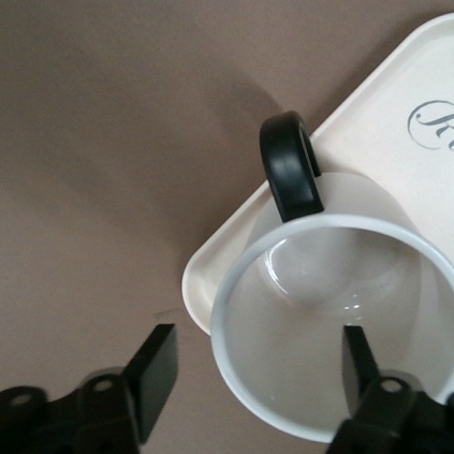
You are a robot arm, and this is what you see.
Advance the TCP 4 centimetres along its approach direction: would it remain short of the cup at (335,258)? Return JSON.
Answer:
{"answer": true}
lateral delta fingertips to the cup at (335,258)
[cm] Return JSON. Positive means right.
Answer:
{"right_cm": 3.8}
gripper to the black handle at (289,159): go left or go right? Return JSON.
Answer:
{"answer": "right"}
